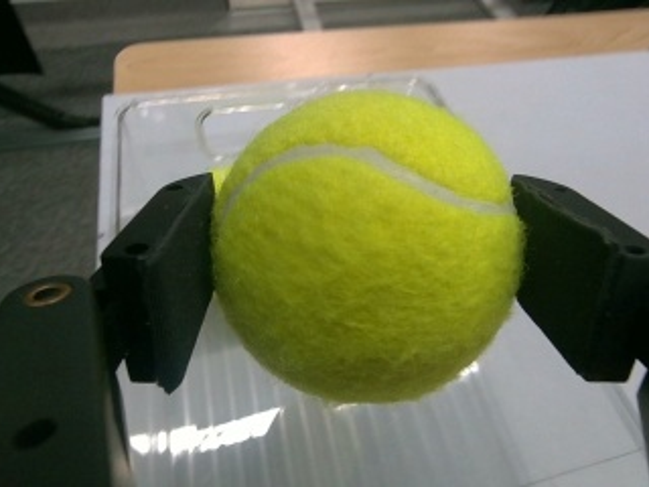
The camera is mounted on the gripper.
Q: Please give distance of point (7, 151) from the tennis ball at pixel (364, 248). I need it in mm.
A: approx 1445 millimeters
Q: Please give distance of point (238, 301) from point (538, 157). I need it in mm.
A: approx 291 millimeters
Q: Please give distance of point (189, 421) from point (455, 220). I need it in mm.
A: approx 164 millimeters
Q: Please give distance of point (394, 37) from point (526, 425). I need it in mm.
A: approx 371 millimeters
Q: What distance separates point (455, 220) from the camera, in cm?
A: Approximately 8.1 centimeters.
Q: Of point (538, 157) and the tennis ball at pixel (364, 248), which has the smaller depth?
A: The tennis ball at pixel (364, 248) is closest.
